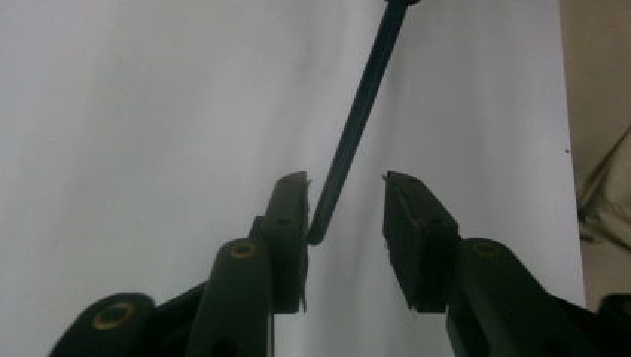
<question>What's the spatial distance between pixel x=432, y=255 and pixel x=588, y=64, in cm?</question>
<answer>32.4cm</answer>
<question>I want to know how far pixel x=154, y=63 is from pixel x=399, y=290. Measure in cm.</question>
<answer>17.8cm</answer>
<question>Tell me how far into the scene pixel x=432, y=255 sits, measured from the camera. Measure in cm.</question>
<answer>7.5cm</answer>
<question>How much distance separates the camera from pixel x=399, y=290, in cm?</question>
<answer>14.9cm</answer>
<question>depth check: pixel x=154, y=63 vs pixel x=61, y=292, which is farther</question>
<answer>pixel x=154, y=63</answer>
